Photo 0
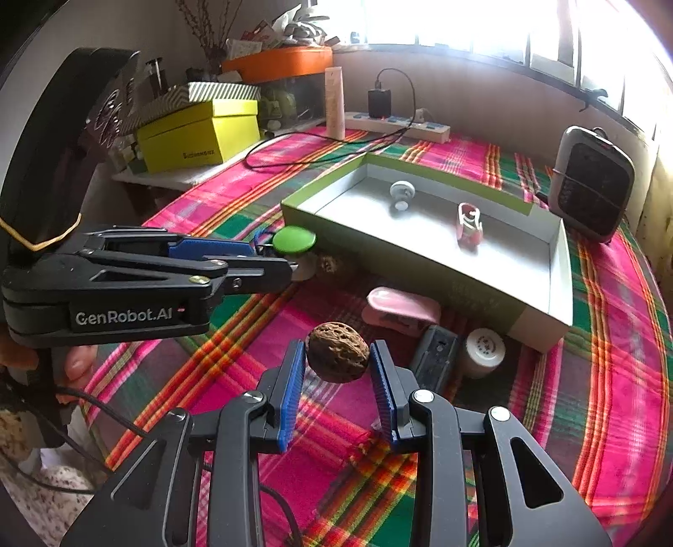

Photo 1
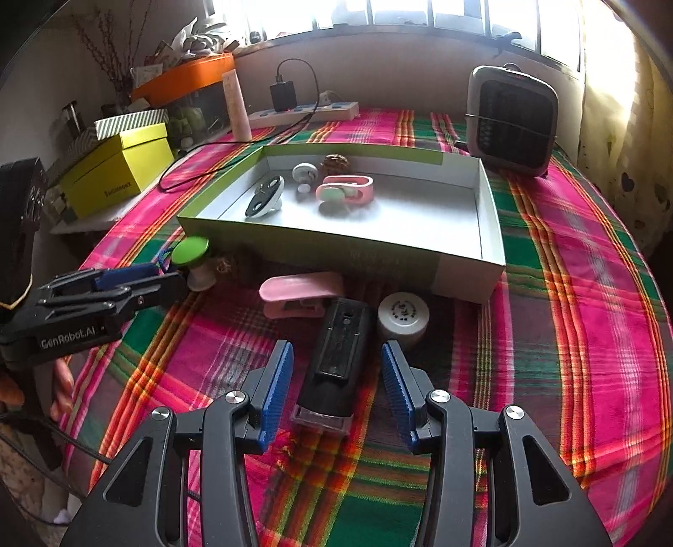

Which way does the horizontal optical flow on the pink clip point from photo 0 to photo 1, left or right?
Left
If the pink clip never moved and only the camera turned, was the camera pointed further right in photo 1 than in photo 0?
Yes
